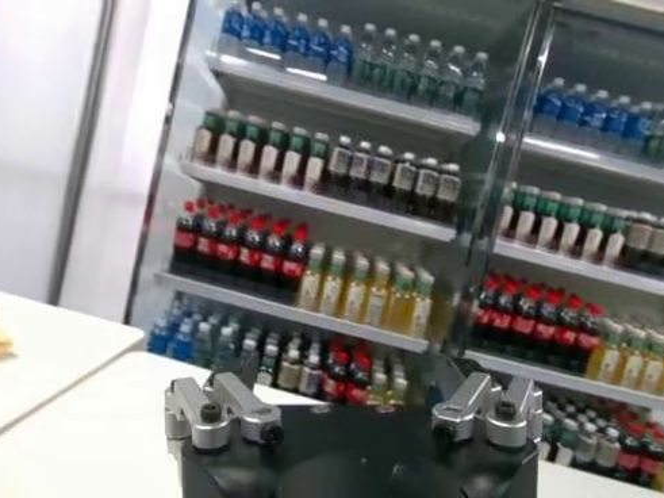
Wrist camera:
distance from camera to point <471, 345>? Reply in plain English. Depth: 140 cm.
What's the 3D distance point <252, 19> to point <471, 345>? Reply in plain English. ~123 cm
Find the real distance, not the image one, between point <438, 183> and point <529, 242>. Reply in plain English. About 35 cm.
